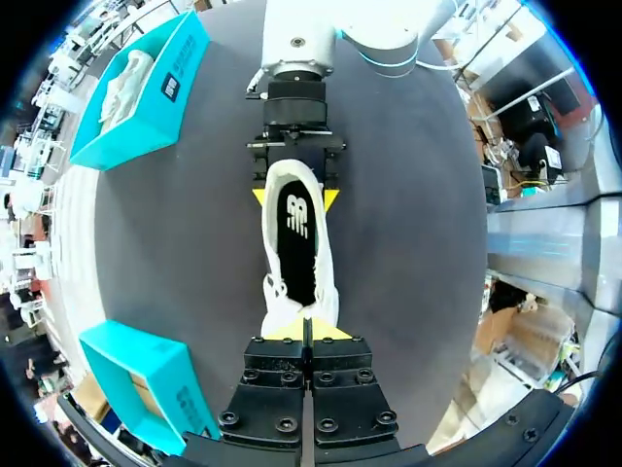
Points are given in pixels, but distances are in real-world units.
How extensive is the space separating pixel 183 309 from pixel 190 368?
0.138 meters

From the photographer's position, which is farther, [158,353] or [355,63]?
[355,63]

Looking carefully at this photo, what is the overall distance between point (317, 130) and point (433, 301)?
35.1 cm

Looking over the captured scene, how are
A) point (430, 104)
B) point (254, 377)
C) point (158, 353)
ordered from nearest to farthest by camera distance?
1. point (254, 377)
2. point (158, 353)
3. point (430, 104)

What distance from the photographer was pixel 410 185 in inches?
12.62

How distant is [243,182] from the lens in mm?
324

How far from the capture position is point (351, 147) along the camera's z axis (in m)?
0.321

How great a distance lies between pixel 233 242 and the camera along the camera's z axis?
32.6 cm

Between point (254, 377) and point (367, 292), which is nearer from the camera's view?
point (254, 377)

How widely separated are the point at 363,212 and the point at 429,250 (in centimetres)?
14.0

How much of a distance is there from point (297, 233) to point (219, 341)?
0.260 meters

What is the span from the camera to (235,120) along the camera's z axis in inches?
12.65

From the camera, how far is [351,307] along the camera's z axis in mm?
325

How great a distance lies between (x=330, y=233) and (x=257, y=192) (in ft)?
0.426

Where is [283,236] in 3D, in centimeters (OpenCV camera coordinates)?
(-3.6, -0.2, 28.7)

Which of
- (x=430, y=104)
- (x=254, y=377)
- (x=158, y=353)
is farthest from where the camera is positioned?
(x=430, y=104)

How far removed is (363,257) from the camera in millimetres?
324

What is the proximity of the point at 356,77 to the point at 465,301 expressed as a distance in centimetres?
51.1

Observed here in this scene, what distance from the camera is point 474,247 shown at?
0.321m

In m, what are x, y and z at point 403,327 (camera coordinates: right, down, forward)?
(0.174, 0.164, 0.325)

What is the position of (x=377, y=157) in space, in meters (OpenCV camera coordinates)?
(0.117, -0.139, 0.320)

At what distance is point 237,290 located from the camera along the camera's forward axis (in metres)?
0.327
